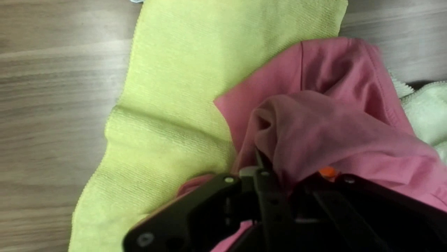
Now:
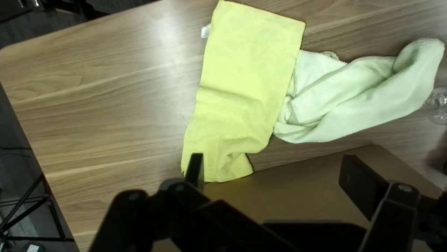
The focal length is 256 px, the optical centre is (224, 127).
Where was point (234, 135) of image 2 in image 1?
hidden
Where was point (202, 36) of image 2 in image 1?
[133, 0]
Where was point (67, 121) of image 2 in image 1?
out of view
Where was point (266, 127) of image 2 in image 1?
hidden
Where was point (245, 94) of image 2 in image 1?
[217, 131]
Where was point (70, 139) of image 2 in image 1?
out of view
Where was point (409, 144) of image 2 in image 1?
out of view
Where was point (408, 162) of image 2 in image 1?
out of view
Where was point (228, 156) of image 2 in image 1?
out of view
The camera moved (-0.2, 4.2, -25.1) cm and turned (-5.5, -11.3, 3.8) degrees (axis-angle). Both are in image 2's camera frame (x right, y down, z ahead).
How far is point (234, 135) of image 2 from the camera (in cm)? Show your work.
Same point in image 1: hidden, so can't triangulate
Depth by eye ≈ 49.5 cm
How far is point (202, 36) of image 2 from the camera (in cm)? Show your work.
Same point in image 1: (133, 0)
Lens distortion: small
Corrected for the turn = (133, 0) rotated by (5.5, 11.3, -3.8) degrees = (175, -20)
Shift in y = -20 − 36 = -56 px
Pixels from centre = -20 − 127 = -147 px
Depth = (focal length × move down − pixels from centre × move ahead) / shift = (256 × 4.2 − (-147) × (-25.1)) / (-56) = (1075.2 − 3689.7) / (-56) = -2614.5 / (-56) = 46.7 cm
